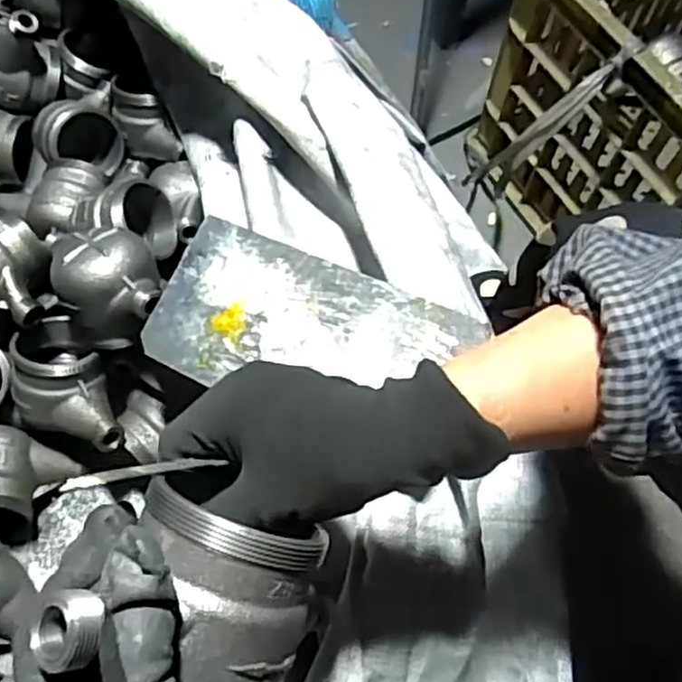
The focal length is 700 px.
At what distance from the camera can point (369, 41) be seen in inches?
41.76

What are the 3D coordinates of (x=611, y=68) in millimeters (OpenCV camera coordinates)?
(244, -248, 640)

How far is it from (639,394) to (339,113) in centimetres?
34.8

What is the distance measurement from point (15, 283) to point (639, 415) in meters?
0.498

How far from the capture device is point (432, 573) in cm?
45.3

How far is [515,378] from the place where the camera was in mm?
308

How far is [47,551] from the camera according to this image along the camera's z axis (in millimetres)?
626

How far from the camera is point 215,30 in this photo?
57.1 cm

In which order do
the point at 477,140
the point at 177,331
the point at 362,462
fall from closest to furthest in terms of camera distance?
the point at 362,462, the point at 177,331, the point at 477,140

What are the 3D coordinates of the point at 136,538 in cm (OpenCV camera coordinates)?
(-6.9, 6.7, 23.6)

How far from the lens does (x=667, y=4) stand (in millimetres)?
934

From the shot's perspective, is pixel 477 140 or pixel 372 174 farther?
pixel 477 140

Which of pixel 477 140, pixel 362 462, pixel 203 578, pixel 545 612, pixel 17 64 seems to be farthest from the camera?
pixel 477 140

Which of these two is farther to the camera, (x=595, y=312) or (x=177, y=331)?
(x=177, y=331)

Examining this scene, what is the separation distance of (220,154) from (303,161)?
0.120 m

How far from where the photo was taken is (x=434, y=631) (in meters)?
0.441

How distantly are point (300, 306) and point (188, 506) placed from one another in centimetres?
25.6

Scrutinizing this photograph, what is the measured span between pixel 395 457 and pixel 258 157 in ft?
1.169

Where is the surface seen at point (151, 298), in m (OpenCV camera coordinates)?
(-0.146, -0.033, 0.531)

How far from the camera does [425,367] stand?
13.15 inches

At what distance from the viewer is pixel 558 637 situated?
0.464 m

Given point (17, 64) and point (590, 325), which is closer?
point (590, 325)

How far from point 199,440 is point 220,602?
0.076 m
